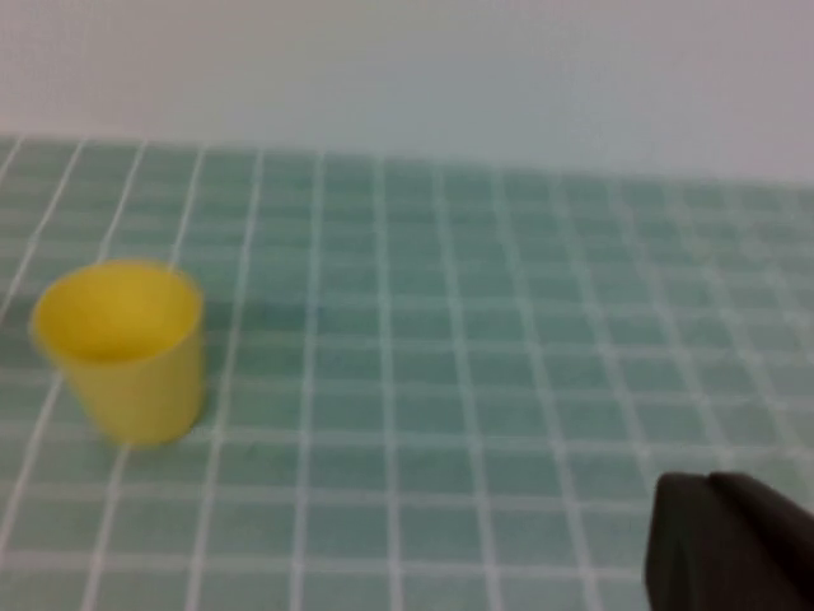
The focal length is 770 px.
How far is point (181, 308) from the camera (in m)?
0.416
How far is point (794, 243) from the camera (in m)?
0.622
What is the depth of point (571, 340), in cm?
51.6
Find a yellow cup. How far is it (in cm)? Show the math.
Pixel: (122, 348)
Edges: (115, 261), (121, 443)
Span in pixels = sqrt((121 - 115)^2 + (443 - 261)^2) = 182 px
Physical span ≈ 9.7 cm
Depth = focal length * physical span / span in pixels = 770 * 9.7 / 182 = 41.0 cm
